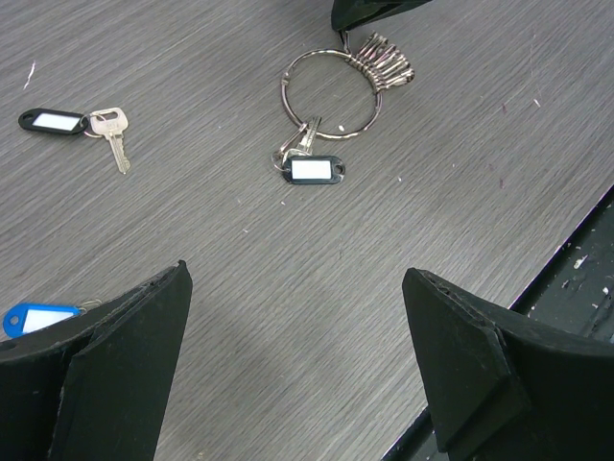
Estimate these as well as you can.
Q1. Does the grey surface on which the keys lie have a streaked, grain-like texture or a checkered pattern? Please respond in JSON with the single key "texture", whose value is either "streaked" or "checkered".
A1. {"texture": "streaked"}

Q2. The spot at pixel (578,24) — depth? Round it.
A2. approximately 37 cm

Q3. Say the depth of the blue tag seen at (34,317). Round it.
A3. approximately 23 cm

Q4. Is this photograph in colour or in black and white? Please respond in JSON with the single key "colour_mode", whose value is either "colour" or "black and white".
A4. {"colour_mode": "colour"}

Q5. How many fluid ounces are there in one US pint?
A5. One US pint contains 16 US fluid ounces.

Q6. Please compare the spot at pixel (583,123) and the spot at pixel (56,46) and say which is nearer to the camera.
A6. the spot at pixel (56,46)

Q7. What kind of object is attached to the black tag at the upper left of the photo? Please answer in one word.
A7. Key

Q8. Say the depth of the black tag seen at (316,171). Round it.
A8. approximately 28 cm

